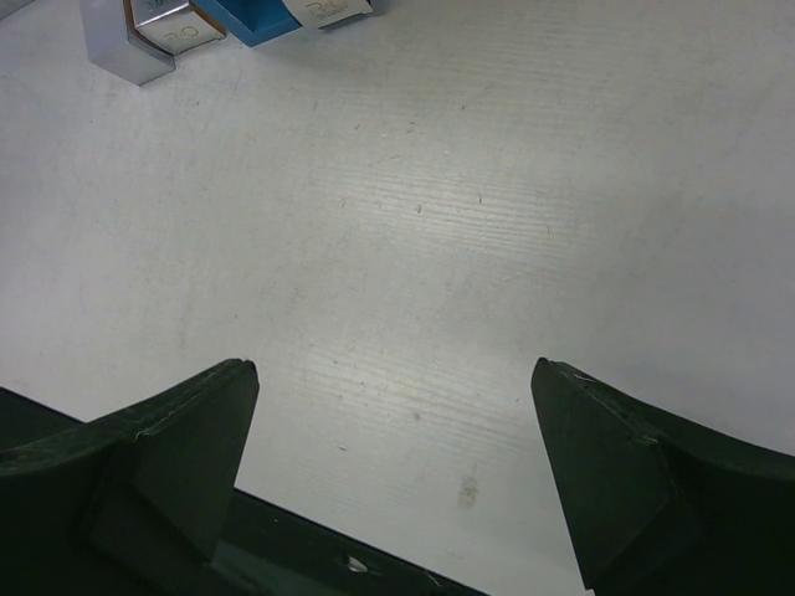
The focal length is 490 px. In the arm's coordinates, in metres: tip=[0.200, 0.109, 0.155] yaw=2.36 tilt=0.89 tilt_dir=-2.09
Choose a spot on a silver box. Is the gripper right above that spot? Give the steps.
Silver box: at (117, 50)
Going straight down, the gripper lands at: (467, 322)
Gap right in the picture ≈ -0.237 m
Gap up in the picture ≈ 0.183 m
Picture right, in the arm's axes = (cos(yaw), sin(yaw)) = (cos(2.36), sin(2.36)) = (-0.710, 0.704)
Picture up, in the arm's axes = (-sin(yaw), cos(yaw)) = (-0.704, -0.710)
Move = gap right × picture right + gap up × picture up = -0.237 × (-0.710, 0.704) + 0.183 × (-0.704, -0.710) = (0.039, -0.297) m
Goal = tip + move = (0.200, 0.109) + (0.039, -0.297) = (0.239, -0.188) m
Length of the move = √(0.039² + (-0.297)²) = 0.300 m
Lined up (within 0.02 m)? 0.300 ≥ 0.02, so no
